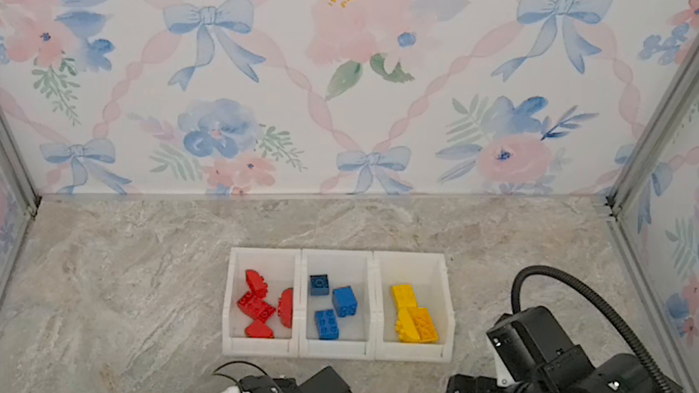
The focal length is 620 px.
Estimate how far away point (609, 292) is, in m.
1.092
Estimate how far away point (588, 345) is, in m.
1.022
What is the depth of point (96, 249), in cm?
115.4
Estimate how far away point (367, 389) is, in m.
0.971
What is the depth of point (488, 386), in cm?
70.5
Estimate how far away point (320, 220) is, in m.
1.200
